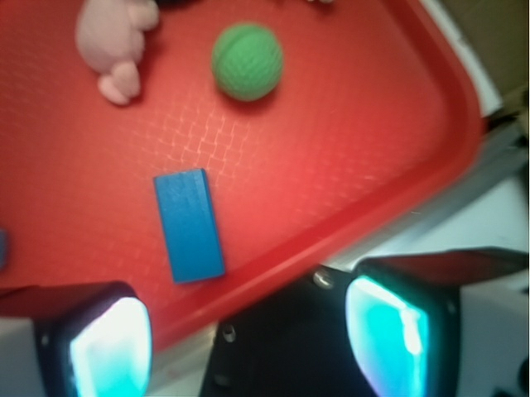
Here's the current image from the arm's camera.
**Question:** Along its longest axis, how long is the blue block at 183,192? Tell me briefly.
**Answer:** Looks like 63 millimeters.

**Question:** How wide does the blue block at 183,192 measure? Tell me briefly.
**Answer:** I'd say 30 millimeters.

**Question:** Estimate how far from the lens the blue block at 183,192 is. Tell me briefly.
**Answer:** It's 159 millimeters away.

